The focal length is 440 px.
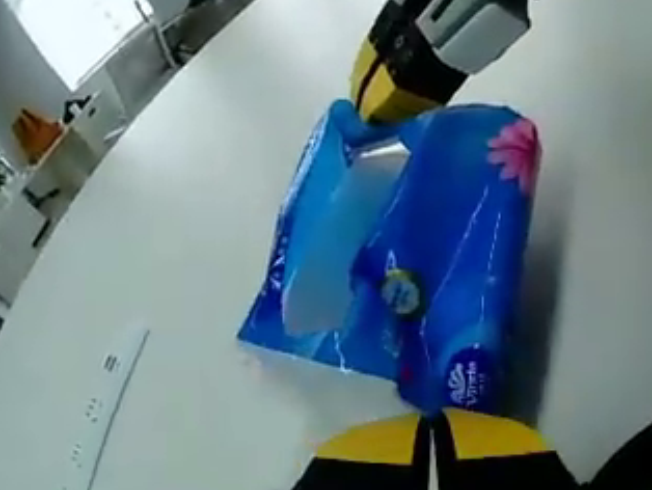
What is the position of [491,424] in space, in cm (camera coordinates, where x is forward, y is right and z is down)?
(9.5, 3.7, 4.4)

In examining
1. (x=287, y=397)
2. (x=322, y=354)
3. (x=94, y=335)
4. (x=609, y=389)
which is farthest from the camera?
(x=94, y=335)

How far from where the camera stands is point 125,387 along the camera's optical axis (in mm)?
312

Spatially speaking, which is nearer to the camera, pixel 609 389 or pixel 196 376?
pixel 609 389

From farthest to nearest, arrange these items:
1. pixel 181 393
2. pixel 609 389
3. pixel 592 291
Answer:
pixel 181 393 > pixel 592 291 > pixel 609 389

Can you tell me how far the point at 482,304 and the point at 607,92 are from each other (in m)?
0.18

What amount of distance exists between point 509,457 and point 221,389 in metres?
0.20

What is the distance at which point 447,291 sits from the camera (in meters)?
0.14

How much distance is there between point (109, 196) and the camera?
0.68 m

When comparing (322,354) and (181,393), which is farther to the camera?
(181,393)

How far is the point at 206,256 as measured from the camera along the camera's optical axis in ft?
1.15

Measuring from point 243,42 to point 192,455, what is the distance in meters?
0.81

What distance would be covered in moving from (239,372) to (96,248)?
0.41 m

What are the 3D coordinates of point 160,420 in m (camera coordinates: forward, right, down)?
(0.264, -0.116, 0.116)

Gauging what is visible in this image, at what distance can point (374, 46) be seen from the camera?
186 mm

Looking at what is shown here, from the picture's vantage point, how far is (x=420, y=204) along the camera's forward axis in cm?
14.5

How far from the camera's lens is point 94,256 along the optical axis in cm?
53.2

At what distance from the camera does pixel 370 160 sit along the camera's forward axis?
0.17 metres

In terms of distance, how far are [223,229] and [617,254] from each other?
293 millimetres

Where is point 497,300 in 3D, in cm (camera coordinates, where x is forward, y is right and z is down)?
(12.7, 5.2, 1.8)

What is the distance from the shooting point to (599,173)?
0.19m

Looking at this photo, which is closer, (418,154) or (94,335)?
(418,154)
